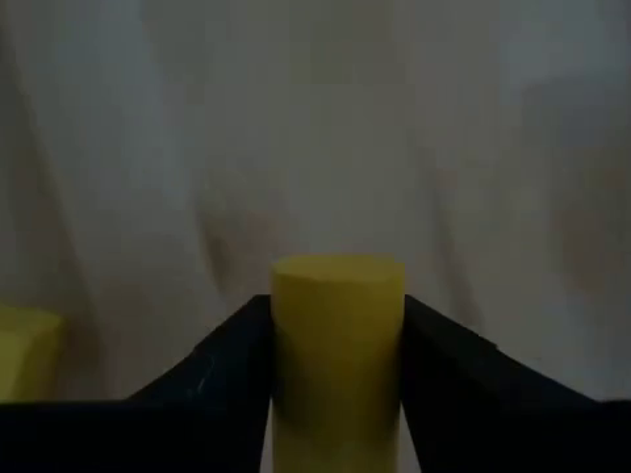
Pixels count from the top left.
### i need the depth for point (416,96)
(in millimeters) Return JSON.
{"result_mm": 168}

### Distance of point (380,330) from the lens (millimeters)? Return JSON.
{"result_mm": 82}

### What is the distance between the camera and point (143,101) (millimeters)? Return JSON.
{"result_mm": 144}

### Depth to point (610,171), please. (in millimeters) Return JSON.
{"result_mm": 191}

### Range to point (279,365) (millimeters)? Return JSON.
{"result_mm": 86}

